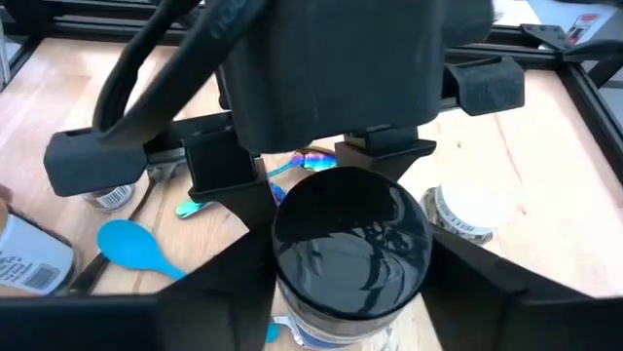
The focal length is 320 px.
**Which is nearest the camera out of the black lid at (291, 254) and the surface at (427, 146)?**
The black lid at (291, 254).

